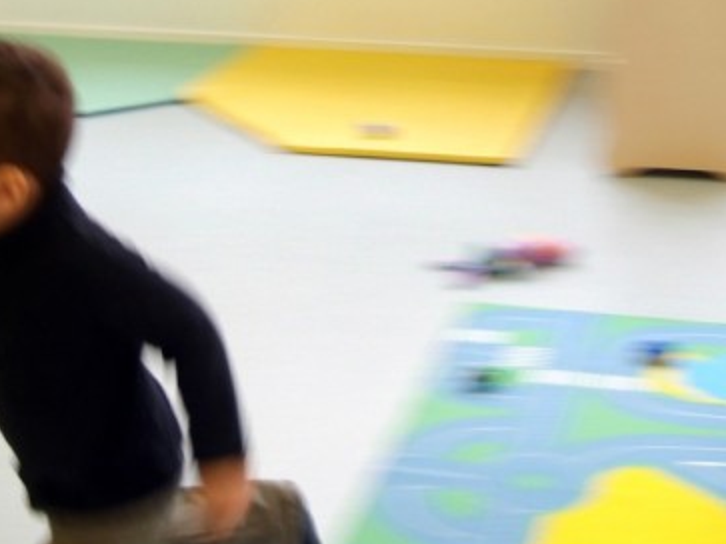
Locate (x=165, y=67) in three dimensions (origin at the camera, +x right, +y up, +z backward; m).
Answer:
(-0.59, 0.61, -4.79)

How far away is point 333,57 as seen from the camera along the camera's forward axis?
485cm

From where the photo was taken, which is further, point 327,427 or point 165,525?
point 327,427

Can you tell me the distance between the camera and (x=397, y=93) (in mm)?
4488

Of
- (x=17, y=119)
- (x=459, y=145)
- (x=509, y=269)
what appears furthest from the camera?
(x=459, y=145)

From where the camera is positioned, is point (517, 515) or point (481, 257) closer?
point (517, 515)

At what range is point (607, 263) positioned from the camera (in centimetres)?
336

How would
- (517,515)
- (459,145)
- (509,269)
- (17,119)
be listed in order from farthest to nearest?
(459,145) → (509,269) → (517,515) → (17,119)

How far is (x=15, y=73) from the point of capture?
1.68 metres

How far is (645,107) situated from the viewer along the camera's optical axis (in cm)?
381

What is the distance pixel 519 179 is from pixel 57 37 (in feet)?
6.34

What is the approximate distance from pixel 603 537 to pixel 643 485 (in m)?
0.16

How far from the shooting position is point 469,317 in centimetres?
312

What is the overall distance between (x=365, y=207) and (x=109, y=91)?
118 cm

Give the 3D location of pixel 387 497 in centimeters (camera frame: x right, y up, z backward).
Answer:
(4, -35, -251)

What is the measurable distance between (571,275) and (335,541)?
3.59ft

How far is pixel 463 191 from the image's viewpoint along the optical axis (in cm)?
379

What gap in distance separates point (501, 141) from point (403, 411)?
1.45m

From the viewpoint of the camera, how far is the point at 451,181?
3.86 metres

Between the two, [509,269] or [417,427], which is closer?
[417,427]

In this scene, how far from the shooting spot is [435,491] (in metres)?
2.52

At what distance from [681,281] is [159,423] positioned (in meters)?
1.67

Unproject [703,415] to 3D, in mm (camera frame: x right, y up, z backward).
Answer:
(580, -244, -2721)
